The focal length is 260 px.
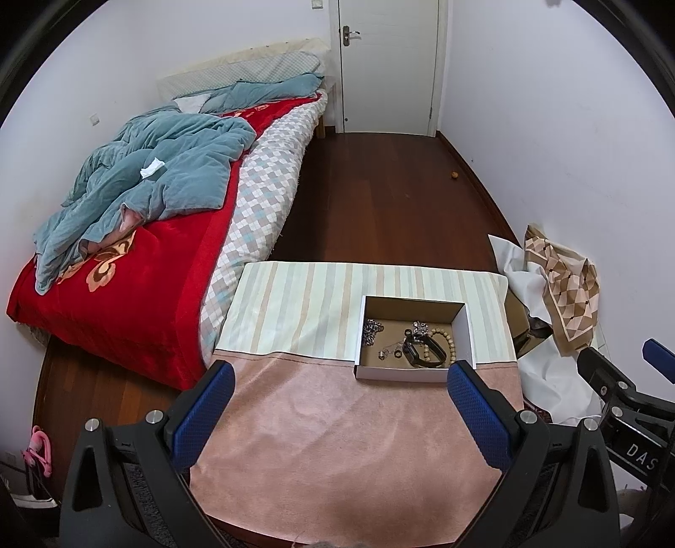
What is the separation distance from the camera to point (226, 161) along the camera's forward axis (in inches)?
26.84

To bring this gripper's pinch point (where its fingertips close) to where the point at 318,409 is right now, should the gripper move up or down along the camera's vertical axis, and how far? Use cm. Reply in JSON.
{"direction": "down", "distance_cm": 16.2}

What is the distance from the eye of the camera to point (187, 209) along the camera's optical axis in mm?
602

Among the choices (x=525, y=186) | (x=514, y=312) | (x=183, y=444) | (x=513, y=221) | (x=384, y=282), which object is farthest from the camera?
(x=513, y=221)

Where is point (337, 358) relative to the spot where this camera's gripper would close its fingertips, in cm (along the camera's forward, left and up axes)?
(29.9, 0.3, -8.9)

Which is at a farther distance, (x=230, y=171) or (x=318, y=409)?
(x=230, y=171)

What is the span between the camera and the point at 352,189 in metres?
1.503

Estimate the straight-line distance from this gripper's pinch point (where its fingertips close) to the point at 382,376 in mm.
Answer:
281

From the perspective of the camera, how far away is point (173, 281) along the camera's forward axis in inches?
18.19

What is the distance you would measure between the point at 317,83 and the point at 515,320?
6.347 feet

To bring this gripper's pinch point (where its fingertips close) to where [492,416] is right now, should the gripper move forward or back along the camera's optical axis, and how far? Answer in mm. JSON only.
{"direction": "back", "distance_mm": 61}

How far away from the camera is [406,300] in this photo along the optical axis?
0.417 m

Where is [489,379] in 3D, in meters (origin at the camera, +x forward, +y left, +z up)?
(0.387, -0.269, -0.167)

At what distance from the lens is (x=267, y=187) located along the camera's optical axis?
72.0cm

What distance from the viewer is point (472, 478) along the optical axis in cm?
28.7

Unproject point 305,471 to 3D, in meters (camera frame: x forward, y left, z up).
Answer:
(0.317, 0.052, -0.281)

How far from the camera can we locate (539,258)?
0.787m

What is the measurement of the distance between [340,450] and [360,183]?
1.505 m

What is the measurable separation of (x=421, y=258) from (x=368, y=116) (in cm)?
160.3

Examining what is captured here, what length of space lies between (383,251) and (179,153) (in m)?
0.973

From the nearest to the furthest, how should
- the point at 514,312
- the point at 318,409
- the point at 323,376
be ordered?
the point at 318,409
the point at 323,376
the point at 514,312

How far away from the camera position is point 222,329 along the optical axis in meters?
0.470

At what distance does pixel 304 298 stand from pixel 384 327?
0.165 metres

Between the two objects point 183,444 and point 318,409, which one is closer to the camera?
point 183,444

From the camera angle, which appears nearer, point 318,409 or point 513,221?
point 318,409

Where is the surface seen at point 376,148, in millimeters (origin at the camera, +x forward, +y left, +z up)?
(1872, -301, 1119)

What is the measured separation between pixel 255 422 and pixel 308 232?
1038 millimetres
